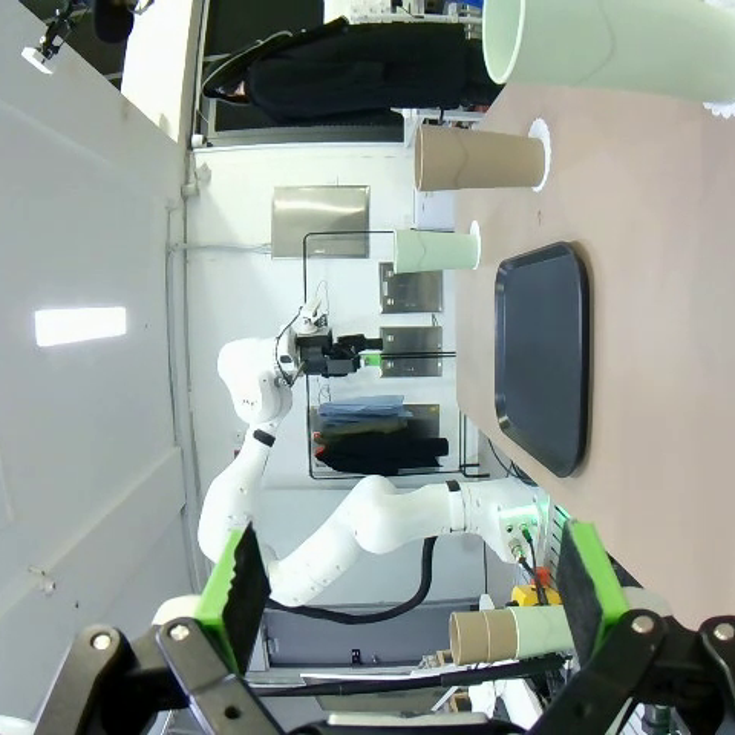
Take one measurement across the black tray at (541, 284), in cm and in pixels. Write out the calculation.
True size ≈ 26.4 cm
Opposite edges: (542, 248), (542, 463)
Apparent size = 463 - 248 = 215 px
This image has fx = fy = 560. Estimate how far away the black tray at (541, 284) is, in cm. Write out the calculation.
Distance from the camera = focal length * true size / apparent size = 560 * 26.4 / 215 = 68.8 cm
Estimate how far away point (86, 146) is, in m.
2.425
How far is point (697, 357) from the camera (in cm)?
36.2
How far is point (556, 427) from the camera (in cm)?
64.1
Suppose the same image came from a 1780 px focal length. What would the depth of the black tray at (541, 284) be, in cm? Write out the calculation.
Distance from the camera = focal length * true size / apparent size = 1780 * 26.4 / 215 = 218.6 cm
